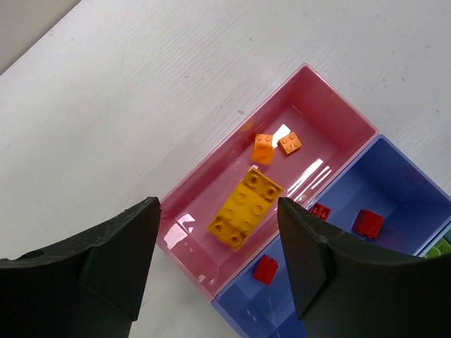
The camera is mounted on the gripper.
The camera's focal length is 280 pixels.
**My fingers vs the dark blue bin located at (382, 183): how far apart, left to right (cm)?**
14.3 centimeters right

**I need to know whether the pink bin located at (306, 107) is less than 23 centimeters from the hand's fingertips. True or false?**
True

**Give the along-axis distance from the fingertip plane to the dark blue bin located at (382, 183). I need it in cm.**
6.3 centimeters

